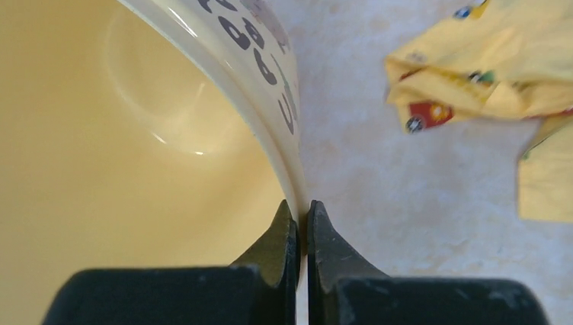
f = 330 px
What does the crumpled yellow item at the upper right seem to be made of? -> Thin fabric or cloth
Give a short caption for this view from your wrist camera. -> Gripper pinching a cream container's rim
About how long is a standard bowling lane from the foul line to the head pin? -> It is about 60 feet, or roughly 18 metres, long.
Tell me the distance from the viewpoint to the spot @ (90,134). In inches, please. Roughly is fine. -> The depth is 8 inches.
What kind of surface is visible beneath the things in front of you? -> A pale, mottled, slightly shiny surface
